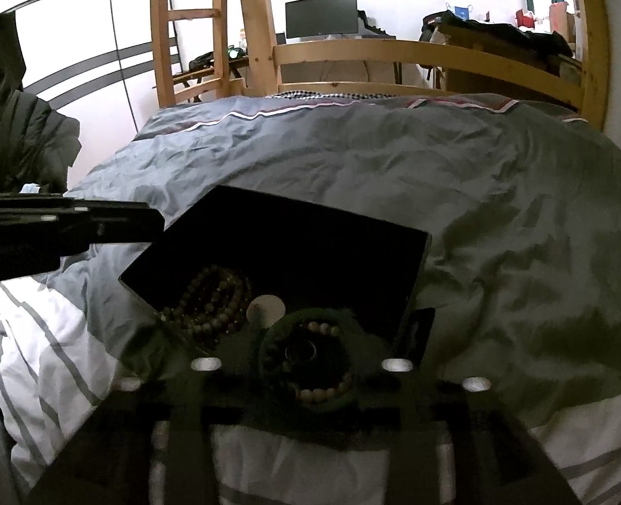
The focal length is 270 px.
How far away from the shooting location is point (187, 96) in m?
0.648

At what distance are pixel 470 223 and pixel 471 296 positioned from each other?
0.074 meters

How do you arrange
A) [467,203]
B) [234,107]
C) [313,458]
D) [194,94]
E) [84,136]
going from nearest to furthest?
[313,458] < [467,203] < [234,107] < [194,94] < [84,136]

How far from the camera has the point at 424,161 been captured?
11.59 inches

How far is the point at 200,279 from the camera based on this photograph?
0.692 feet

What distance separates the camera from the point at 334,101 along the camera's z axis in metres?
0.458

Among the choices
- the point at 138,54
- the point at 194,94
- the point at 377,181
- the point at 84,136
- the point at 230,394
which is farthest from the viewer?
the point at 138,54

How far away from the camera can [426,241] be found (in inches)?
5.54

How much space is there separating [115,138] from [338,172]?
85.05 inches

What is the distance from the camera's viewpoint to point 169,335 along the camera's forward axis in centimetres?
18.1

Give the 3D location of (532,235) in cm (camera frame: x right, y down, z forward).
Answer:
(21.0, -1.5, 19.0)

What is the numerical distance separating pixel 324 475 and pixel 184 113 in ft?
2.400

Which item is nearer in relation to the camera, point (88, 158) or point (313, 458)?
point (313, 458)

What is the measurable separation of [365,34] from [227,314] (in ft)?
6.211

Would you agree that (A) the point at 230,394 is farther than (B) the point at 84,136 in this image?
No

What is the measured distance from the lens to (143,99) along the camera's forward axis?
170.6 cm

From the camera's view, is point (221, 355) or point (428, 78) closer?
point (221, 355)

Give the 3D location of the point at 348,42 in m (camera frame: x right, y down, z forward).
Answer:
(0.113, -0.588, 0.585)

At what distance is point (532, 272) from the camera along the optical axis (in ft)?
0.536

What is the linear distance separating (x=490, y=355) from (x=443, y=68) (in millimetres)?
826

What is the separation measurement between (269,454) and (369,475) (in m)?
0.057

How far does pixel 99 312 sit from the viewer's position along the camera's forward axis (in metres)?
0.178

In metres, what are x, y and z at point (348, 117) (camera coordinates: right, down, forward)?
(0.063, -0.223, 0.405)
